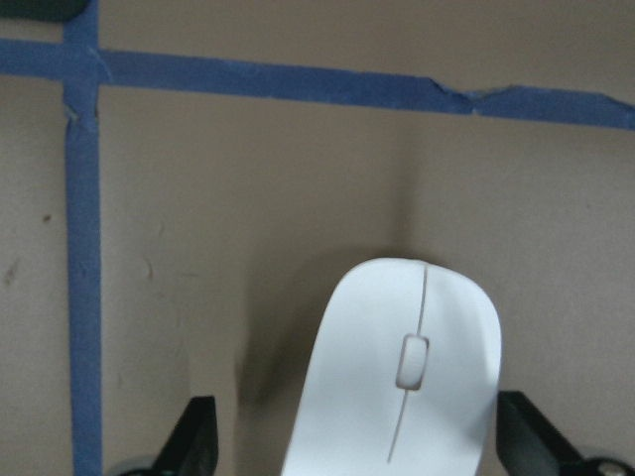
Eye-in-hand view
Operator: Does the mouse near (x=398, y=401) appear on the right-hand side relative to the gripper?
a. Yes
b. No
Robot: a. Yes
